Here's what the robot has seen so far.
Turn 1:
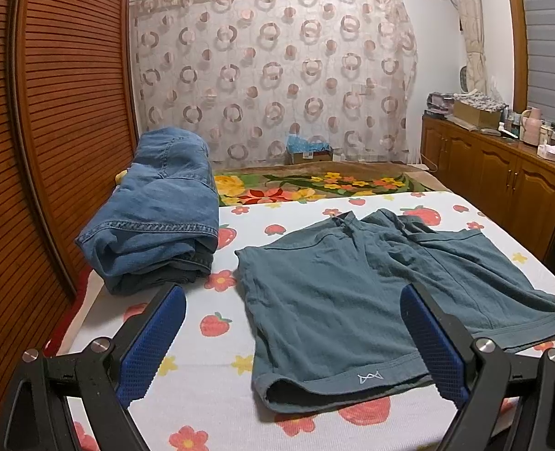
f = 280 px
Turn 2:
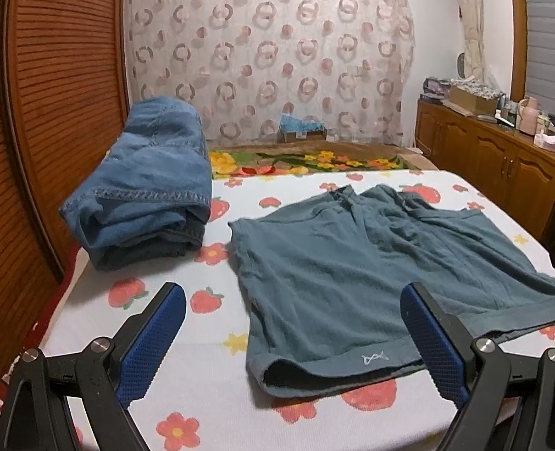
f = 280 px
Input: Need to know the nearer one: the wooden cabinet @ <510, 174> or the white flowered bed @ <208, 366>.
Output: the white flowered bed
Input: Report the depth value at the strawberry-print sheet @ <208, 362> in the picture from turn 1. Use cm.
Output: 25.0 cm
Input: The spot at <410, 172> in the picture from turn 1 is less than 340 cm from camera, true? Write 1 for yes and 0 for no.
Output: 1
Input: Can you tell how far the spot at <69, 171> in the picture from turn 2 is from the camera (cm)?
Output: 73.4 cm
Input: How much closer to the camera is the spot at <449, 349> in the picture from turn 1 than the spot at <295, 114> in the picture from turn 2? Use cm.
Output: 198.1 cm
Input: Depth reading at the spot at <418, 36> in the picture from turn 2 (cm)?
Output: 169.9 cm
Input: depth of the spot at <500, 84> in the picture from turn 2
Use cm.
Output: 139.4 cm
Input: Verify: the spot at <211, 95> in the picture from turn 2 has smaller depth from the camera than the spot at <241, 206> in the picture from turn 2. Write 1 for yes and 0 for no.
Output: 0
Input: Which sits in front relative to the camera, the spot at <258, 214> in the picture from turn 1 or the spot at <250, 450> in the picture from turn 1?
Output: the spot at <250, 450> in the picture from turn 1
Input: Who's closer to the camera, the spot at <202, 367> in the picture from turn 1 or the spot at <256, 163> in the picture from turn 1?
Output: the spot at <202, 367> in the picture from turn 1
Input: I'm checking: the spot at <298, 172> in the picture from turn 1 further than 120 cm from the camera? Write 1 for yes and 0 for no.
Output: 1
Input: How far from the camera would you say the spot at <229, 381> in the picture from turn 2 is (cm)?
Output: 20.0 cm
